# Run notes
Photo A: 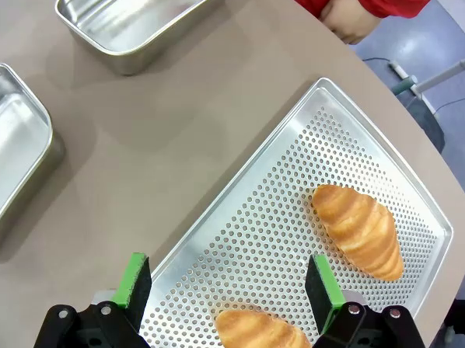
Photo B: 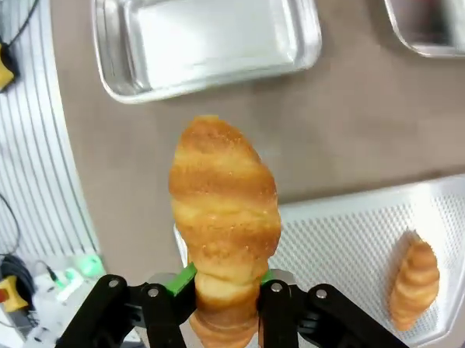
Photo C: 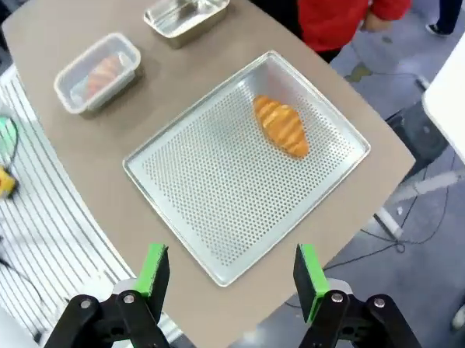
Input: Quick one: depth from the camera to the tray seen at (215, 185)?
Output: 20.7 inches.
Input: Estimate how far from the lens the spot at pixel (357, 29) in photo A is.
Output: The spot at pixel (357, 29) in photo A sits about 15.5 inches away.
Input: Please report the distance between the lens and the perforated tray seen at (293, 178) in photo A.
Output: It's 11.3 inches away.
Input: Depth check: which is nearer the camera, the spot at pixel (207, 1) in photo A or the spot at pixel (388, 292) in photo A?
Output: The spot at pixel (207, 1) in photo A is the nearer one.
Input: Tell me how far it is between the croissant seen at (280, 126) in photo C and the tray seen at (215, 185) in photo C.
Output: I get 6.4 inches.
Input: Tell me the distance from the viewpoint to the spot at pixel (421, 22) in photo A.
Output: 68.9 inches or so.
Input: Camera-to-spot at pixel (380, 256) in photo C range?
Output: It's about 53.0 inches away.
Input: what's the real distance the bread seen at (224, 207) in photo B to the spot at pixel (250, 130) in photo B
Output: Around 7.2 inches, point to point.
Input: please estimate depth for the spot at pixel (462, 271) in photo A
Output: It's about 13.1 inches away.
